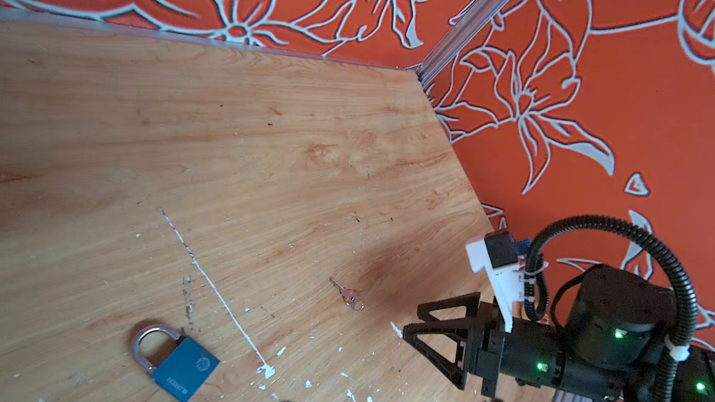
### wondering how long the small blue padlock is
around 6.2 centimetres

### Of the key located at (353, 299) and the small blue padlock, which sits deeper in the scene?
the key

